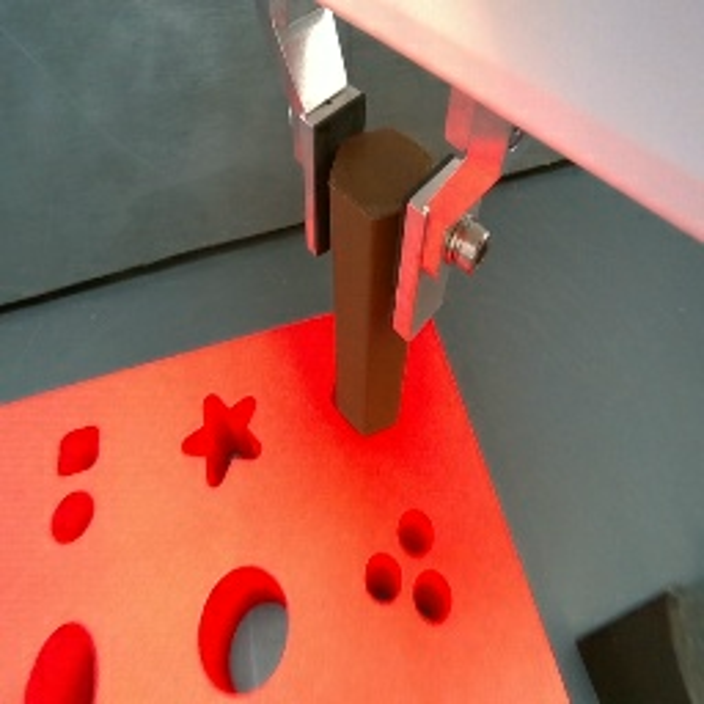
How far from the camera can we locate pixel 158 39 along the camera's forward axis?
292 mm

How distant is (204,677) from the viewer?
0.521 ft

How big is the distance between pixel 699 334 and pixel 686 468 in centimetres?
8.3

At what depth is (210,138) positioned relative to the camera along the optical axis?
30.8 cm

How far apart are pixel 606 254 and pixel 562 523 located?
169mm

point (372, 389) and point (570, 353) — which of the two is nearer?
point (372, 389)

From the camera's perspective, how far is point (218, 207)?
318 millimetres

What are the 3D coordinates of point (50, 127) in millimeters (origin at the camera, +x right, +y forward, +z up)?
(-198, 289, 116)

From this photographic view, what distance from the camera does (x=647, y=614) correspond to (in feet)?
0.51

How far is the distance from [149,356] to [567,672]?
273mm

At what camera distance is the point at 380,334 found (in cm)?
15.2

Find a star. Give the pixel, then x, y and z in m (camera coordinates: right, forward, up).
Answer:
(221, 433), at (-0.063, 0.223, -0.030)

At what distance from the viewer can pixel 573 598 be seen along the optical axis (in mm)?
212

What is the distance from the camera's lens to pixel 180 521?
0.19 m

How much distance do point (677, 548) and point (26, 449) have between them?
0.33m

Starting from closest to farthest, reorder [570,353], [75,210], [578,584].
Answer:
1. [578,584]
2. [570,353]
3. [75,210]

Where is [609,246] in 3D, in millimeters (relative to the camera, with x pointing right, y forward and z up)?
(198, 319, 61)

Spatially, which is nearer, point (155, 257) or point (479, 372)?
point (479, 372)

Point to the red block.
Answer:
(166, 526)
